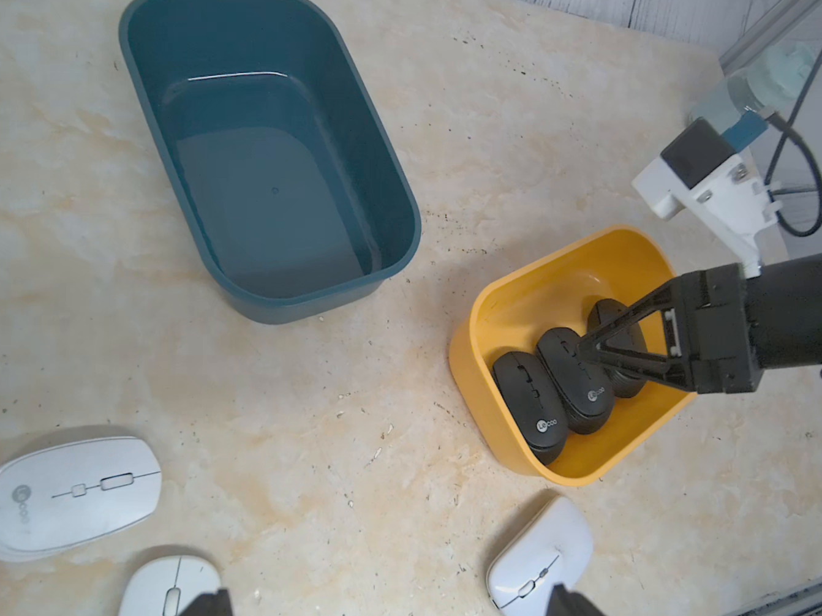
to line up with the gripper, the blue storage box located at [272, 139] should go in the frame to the right.
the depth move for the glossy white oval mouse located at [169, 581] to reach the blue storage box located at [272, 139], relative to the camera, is farther
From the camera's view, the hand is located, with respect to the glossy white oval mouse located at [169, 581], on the right.
